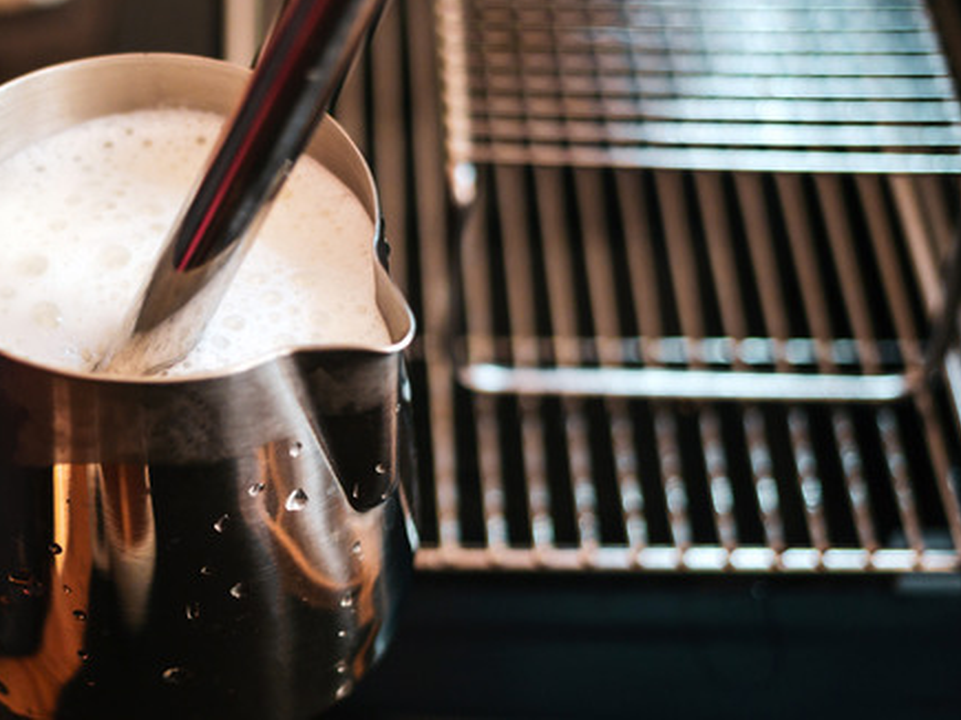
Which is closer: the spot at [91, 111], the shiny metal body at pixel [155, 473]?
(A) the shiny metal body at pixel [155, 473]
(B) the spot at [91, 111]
(A) the shiny metal body at pixel [155, 473]
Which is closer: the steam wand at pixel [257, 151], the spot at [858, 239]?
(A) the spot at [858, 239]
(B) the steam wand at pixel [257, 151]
(B) the steam wand at pixel [257, 151]
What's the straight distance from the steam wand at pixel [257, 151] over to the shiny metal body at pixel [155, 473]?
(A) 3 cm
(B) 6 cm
(B) 6 cm
